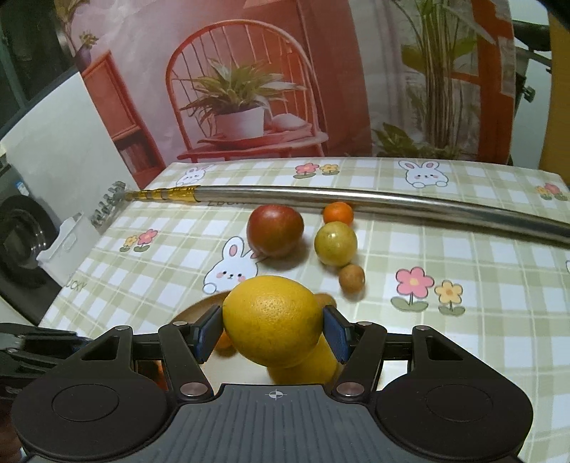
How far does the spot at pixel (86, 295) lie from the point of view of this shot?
I'd say 36.8 centimetres.
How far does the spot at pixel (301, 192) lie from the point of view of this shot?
I'd say 35.5 centimetres.
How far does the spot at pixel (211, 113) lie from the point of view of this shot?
I'd say 64.7 centimetres.
